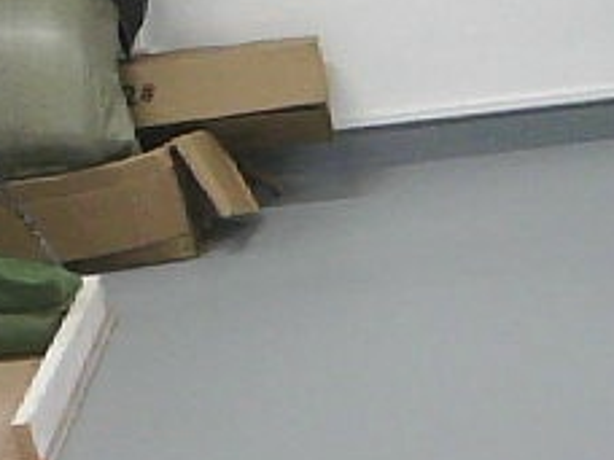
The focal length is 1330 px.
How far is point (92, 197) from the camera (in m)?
2.873
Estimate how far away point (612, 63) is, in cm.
333.6
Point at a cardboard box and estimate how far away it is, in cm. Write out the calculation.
Location: (257, 95)
Endpoints: (221, 48), (232, 149)
Apparent size = sqrt((232 - 221)^2 + (149 - 48)^2) = 102 px
Real size ≈ 23.0 cm
Distance from the camera = focal length * real size / apparent size = 1330 * 23.0 / 102 = 299.9 cm
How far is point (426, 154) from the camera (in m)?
3.436
